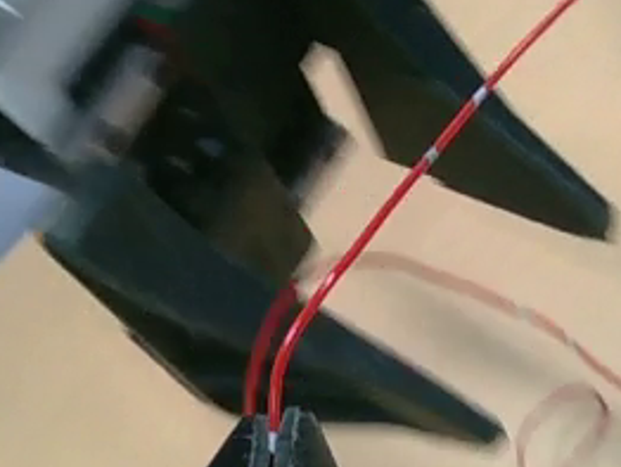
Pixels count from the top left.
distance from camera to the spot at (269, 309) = 0.217 m.
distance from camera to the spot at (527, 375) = 0.404 m.
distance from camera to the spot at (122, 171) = 0.198 m.
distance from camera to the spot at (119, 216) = 0.197 m.
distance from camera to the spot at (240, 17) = 0.229 m.
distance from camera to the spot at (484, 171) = 0.262 m.
